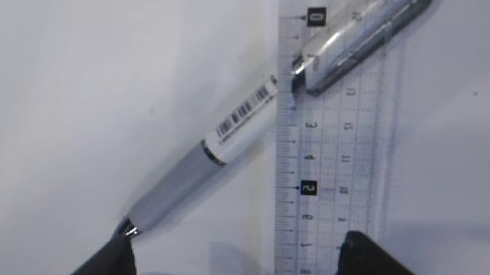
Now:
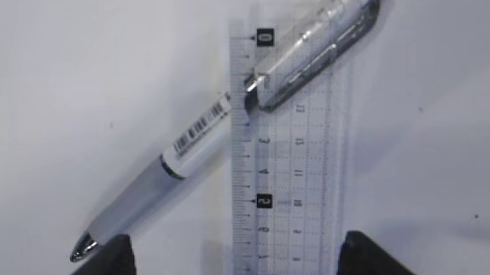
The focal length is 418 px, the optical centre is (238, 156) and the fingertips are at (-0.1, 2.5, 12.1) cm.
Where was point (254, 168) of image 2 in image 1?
[299, 154]
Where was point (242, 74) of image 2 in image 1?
[290, 56]
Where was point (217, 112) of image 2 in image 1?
[262, 96]
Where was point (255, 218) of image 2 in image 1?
[299, 205]
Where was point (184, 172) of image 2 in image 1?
[226, 158]
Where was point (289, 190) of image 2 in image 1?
[335, 176]
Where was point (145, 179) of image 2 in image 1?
[186, 165]
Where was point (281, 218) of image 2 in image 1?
[325, 206]
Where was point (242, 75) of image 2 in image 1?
[290, 57]
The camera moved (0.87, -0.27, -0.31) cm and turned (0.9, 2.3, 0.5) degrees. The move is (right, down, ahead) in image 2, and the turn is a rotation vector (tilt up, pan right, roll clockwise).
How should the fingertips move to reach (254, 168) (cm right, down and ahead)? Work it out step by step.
Match in image 1: (299, 154)
Lens distortion: small
With the camera's turn undone = (299, 154) rotated by (-0.9, -2.3, -0.5) degrees = (282, 160)
Shift in x = 282 - 254 = 28 px
Pixels from centre = 282 - 238 = 44 px
Depth = (focal length * move right - pixels from centre * move ahead) / shift = (418 * 0.87 - 44 * (-0.31)) / 28 = (363.66 - (-13.64)) / 28 = 377.3 / 28 = 13.5 cm
Right of the camera = (x - centre x) * depth / focal length = (254 - 238) * 13.5 / 418 = 0.5 cm
Down from the camera = (y - centre y) * depth / focal length = (168 - 156) * 13.5 / 418 = 0.4 cm
Offset = (right, down, depth) - fingertips = (0.5, 0.4, 13.5) - (-0.1, 2.5, 12.1) = (0.6, -2.1, 1.4) cm
Between the fingers? no
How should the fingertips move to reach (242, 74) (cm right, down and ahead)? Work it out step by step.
Match in image 1: (290, 56)
Lens distortion: small
With the camera's turn undone = (290, 56) rotated by (-0.9, -2.3, -0.5) degrees = (272, 63)
Shift in x = 272 - 242 = 30 px
Pixels from centre = 272 - 238 = 34 px
Depth = (focal length * move right - pixels from centre * move ahead) / shift = (418 * 0.87 - 34 * (-0.31)) / 30 = (363.66 - (-10.54)) / 30 = 374.2 / 30 = 12.5 cm
Right of the camera = (x - centre x) * depth / focal length = (242 - 238) * 12.5 / 418 = 0.1 cm
Down from the camera = (y - centre y) * depth / focal length = (74 - 156) * 12.5 / 418 = -2.5 cm
Offset = (right, down, depth) - fingertips = (0.1, -2.5, 12.5) - (-0.1, 2.5, 12.1) = (0.2, -5.0, 0.4) cm
Between the fingers? no
